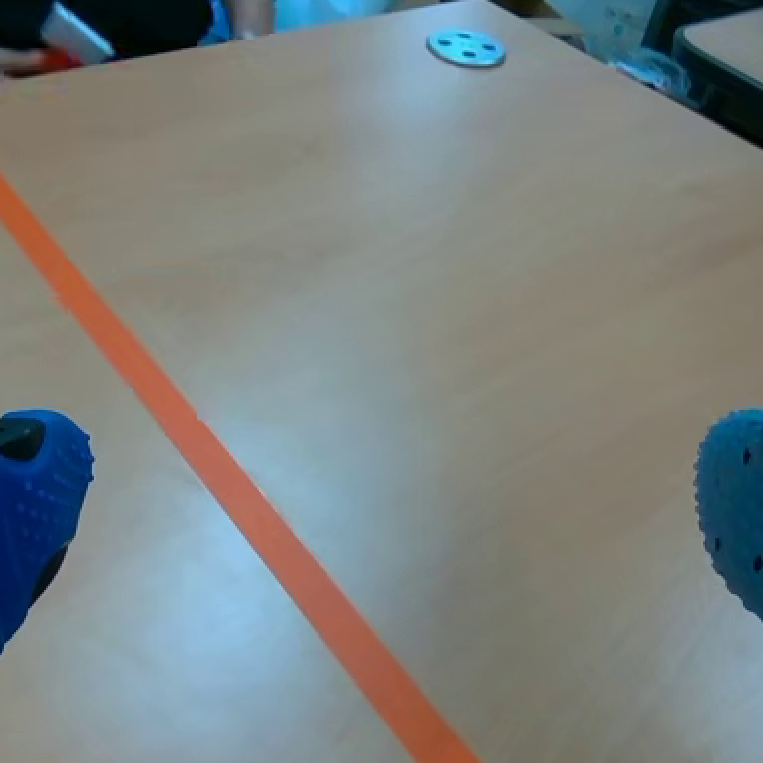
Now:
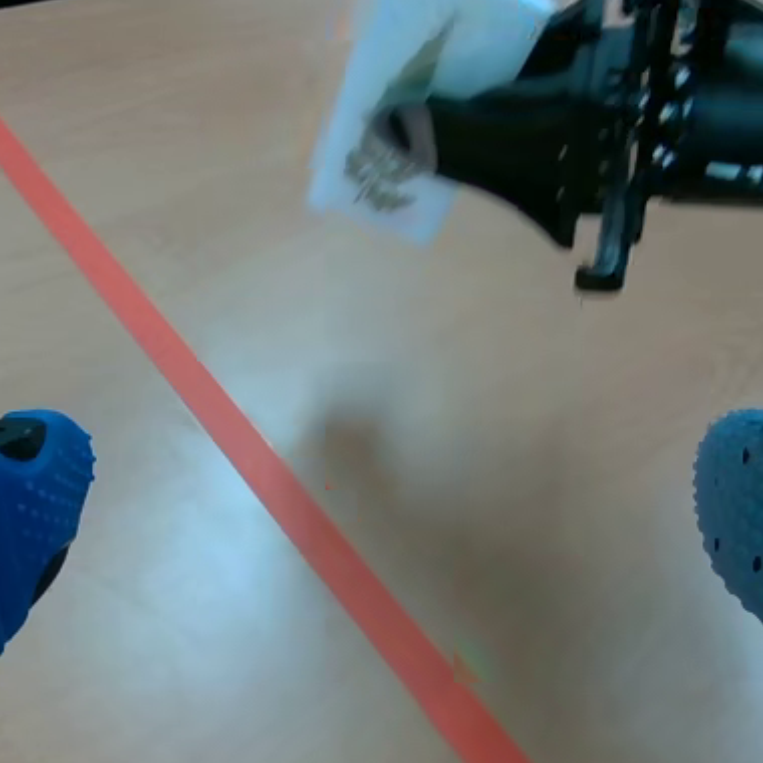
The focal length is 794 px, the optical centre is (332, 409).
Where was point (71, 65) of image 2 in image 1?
[80, 134]
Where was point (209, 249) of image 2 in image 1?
[211, 311]
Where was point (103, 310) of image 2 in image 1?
[107, 369]
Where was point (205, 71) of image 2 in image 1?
[209, 140]
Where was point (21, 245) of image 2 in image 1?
[28, 307]
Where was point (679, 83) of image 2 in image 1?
moved
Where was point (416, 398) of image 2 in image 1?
[413, 456]
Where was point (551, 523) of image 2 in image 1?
[547, 579]
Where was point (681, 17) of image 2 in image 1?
moved
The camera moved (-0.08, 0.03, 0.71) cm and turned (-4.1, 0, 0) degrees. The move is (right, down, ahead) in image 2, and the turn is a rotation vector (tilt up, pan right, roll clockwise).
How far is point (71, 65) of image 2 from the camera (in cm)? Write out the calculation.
Match in image 1: (80, 134)
Lens distortion: small
With the camera's turn undone = (80, 134) rotated by (4.1, 0, 0) degrees = (73, 69)
Shift in y = 69 − 65 = 4 px, too small to triangulate
Depth by eye ≈ 51.8 cm
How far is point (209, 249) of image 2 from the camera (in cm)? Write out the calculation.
Match in image 1: (211, 311)
Lens distortion: small
With the camera's turn undone = (211, 311) rotated by (4.1, 0, 0) degrees = (210, 253)
Shift in y = 253 − 249 = 4 px, too small to triangulate
Depth by eye ≈ 42.7 cm
